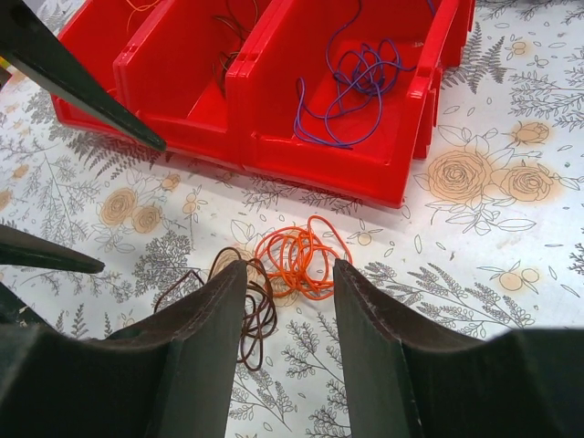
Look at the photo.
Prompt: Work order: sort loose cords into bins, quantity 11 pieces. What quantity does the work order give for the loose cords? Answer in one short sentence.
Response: The work order gives a quantity of 11 pieces.

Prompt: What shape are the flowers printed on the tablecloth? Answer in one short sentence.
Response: The printed flowers are roughly round.

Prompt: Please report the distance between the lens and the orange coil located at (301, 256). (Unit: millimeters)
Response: ~248 mm

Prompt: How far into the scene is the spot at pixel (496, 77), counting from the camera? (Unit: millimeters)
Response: ~266 mm

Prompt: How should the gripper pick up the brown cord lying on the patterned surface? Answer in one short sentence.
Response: Pinch several of its loops together and lift slowly so it doesn't slip or snag on the cord beside it.

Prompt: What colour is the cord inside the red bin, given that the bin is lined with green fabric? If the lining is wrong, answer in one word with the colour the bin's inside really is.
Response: Red

